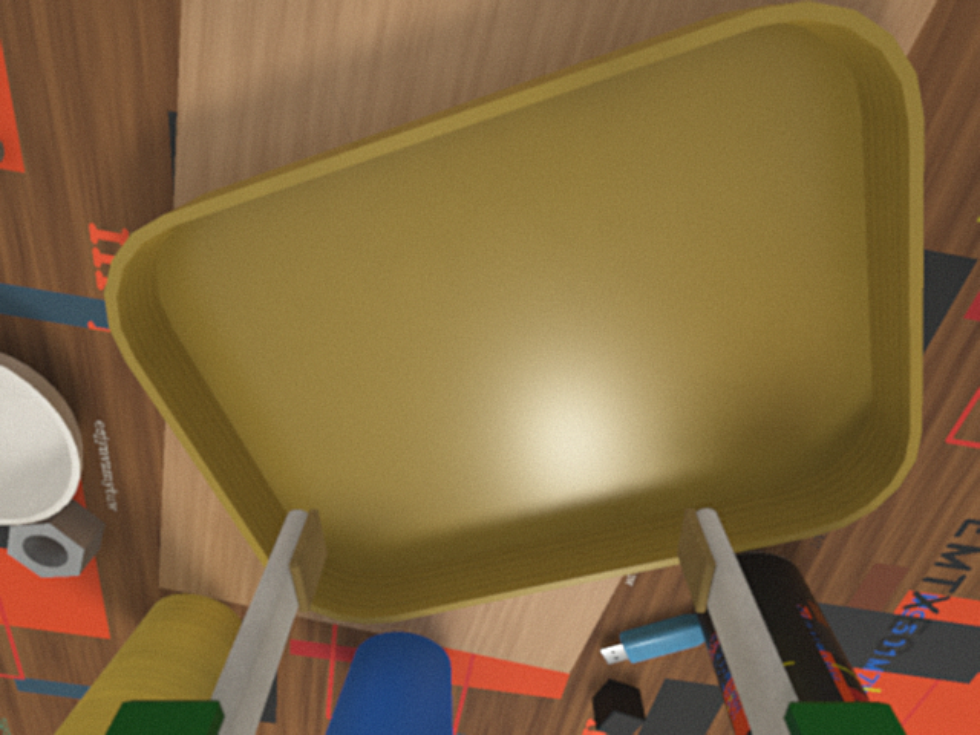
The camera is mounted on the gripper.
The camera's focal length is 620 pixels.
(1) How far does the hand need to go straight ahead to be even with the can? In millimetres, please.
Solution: 60 mm
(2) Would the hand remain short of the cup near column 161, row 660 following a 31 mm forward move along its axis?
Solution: yes
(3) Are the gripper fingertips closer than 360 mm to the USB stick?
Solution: yes
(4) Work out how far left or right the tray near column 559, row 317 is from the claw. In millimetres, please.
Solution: 23 mm to the right
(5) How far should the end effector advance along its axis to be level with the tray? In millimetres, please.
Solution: 111 mm
